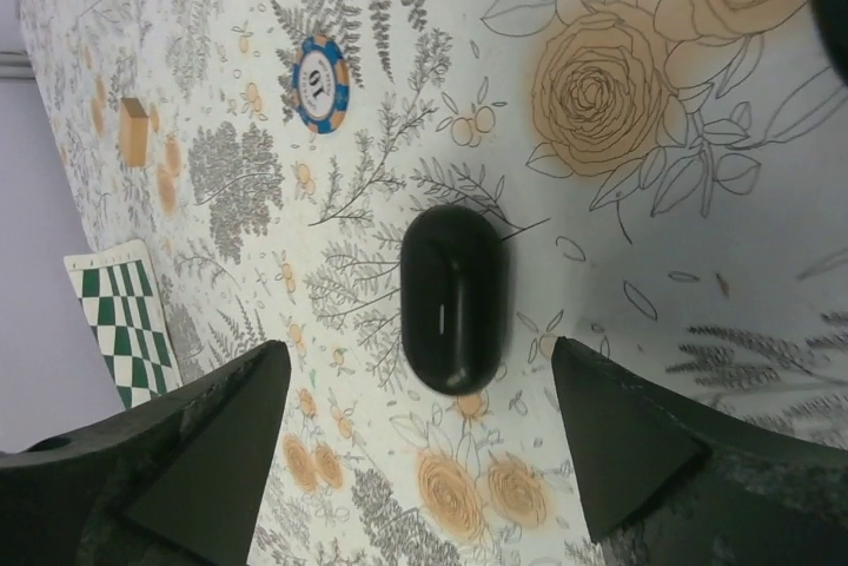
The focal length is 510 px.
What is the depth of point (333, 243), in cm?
24.2
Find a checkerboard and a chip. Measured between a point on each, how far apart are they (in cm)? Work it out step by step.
Checkerboard: at (111, 274), depth ≈ 61.1 cm
Chip: at (323, 67), depth ≈ 21.2 cm
Offset in the image plane ≈ 34.3 cm
Depth offset = 61.1 - 21.2 = 39.9 cm
Distance = √(offset in the image plane² + depth offset²) = √(34.3² + 39.9²) = 52.6 cm
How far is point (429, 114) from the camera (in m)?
0.18
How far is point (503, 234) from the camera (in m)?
0.17
